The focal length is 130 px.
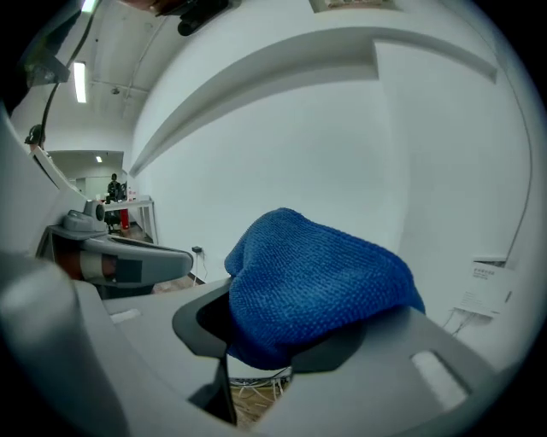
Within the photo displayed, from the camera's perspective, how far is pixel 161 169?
1.194 m

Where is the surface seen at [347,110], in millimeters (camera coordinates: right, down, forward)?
(286, -412, 377)

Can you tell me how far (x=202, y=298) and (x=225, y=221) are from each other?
72.9 centimetres

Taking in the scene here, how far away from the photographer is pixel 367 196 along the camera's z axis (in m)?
0.407

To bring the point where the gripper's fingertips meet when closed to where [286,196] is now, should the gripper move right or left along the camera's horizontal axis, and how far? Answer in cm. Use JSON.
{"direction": "right", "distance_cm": 6.3}

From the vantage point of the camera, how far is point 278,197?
572mm

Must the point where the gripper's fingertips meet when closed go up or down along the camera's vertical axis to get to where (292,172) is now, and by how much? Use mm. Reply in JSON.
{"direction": "up", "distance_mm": 237}

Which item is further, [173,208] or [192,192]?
[173,208]

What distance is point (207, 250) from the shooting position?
877mm

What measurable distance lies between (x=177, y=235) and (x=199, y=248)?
46.8 centimetres

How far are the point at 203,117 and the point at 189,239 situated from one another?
38.80 inches

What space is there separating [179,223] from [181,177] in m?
0.419

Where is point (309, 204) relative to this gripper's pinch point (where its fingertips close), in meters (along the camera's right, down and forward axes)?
(0.153, -0.102, 0.406)

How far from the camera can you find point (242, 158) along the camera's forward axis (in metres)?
0.631

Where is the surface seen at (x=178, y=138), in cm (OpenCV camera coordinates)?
(-90.9, -74.4, 95.7)

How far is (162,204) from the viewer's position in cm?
124.2

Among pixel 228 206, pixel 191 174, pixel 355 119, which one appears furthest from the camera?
pixel 191 174

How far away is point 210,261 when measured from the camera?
87.5 centimetres

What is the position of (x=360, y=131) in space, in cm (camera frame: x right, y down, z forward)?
(32.1, -31.8, 37.5)

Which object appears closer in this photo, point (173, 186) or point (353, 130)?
point (353, 130)

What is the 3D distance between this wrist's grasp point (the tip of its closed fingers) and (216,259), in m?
0.864

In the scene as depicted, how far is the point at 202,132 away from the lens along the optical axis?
772mm

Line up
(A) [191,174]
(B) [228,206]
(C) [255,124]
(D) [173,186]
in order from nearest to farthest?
(C) [255,124], (B) [228,206], (A) [191,174], (D) [173,186]

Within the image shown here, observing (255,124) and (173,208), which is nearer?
(255,124)

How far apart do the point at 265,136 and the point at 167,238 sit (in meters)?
1.568

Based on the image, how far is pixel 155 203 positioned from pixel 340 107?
6.925 ft

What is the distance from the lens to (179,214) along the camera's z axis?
3.373 feet
